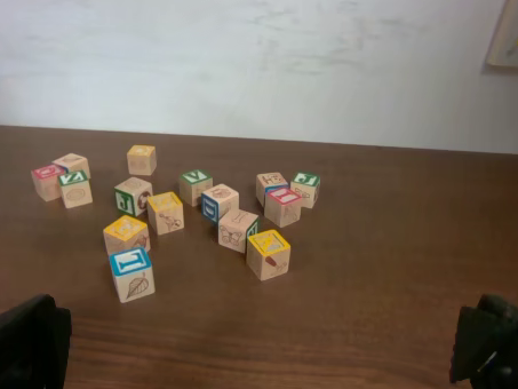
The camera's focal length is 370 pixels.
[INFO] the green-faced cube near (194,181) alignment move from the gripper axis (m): left by 0.059, down by 0.108
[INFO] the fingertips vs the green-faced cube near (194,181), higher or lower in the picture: lower
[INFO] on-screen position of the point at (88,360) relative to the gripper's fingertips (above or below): below
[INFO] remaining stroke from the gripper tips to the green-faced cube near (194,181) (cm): 32.2
